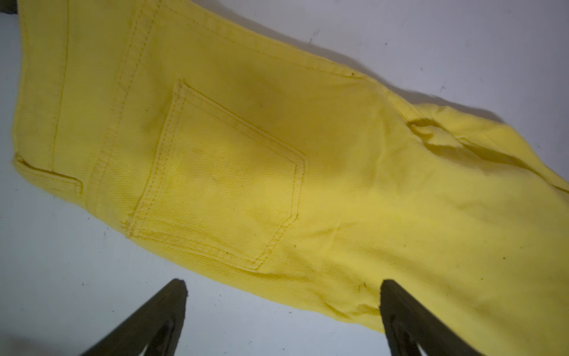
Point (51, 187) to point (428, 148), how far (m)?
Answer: 0.335 m
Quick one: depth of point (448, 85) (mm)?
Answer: 192 mm
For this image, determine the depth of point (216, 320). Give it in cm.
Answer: 21.2 cm
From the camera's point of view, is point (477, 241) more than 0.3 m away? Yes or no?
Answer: No
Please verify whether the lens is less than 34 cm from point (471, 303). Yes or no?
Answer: Yes
